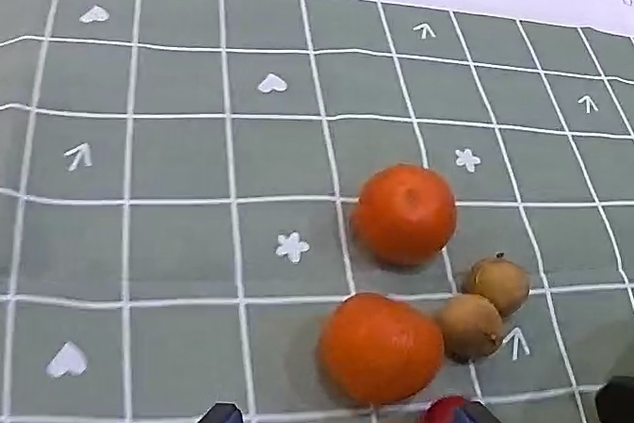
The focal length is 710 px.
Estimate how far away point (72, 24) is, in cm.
33.8
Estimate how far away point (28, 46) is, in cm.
32.4
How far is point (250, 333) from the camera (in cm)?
27.3
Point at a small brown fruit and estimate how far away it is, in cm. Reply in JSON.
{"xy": [496, 279], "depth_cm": 29.0}
